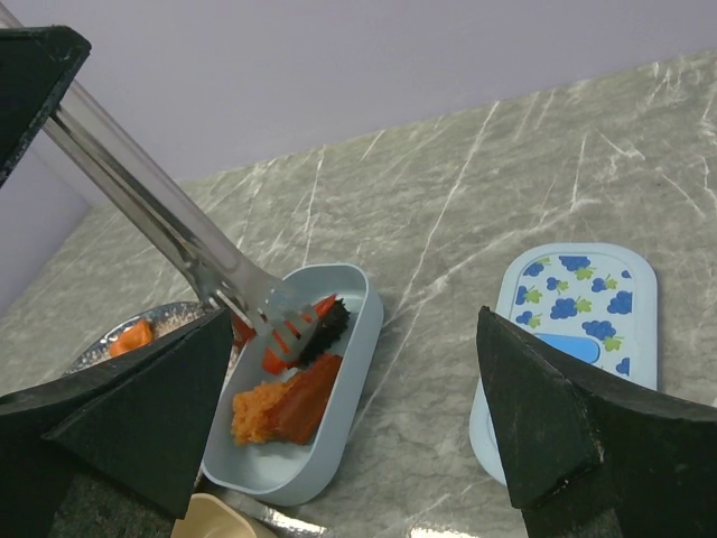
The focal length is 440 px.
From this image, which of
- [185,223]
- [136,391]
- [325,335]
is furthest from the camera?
[325,335]

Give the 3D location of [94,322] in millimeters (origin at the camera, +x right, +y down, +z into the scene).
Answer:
(-359, 73, 576)

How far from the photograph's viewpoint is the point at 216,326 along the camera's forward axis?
0.136m

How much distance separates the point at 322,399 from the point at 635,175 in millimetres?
317

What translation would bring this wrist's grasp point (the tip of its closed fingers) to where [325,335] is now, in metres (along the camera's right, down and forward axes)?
(-0.029, 0.039, 0.217)

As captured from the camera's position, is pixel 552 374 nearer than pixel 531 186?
Yes

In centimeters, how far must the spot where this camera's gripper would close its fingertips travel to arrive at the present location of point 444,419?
18.5

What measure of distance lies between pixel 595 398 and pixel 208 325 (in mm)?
102

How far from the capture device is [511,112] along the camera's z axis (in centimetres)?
49.8

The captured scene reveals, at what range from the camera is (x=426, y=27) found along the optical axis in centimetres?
48.4

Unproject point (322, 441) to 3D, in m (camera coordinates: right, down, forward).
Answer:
(-0.029, 0.113, 0.284)

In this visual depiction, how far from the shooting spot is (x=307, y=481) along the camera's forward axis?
0.278 m

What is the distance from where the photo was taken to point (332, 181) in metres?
0.559

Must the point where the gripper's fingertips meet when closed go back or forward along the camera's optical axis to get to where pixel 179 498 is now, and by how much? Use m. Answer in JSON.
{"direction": "back", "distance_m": 0.040}

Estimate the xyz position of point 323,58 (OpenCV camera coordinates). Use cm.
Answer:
(-5.4, -25.6, 54.0)

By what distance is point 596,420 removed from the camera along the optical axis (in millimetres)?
71

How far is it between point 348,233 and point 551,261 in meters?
0.215

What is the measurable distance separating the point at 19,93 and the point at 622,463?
25.3cm

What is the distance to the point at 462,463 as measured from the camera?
10.97 inches

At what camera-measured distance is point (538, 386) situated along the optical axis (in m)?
0.095

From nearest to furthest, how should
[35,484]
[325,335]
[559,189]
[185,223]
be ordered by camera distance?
[35,484]
[185,223]
[325,335]
[559,189]

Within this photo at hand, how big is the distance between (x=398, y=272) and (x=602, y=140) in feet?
0.752

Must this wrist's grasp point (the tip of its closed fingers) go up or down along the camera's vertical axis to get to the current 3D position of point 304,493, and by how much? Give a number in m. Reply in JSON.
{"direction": "down", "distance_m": 0.129}

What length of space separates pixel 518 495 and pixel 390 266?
0.316 meters

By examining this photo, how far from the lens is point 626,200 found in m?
0.357

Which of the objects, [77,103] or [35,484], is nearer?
[35,484]

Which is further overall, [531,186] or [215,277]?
[531,186]
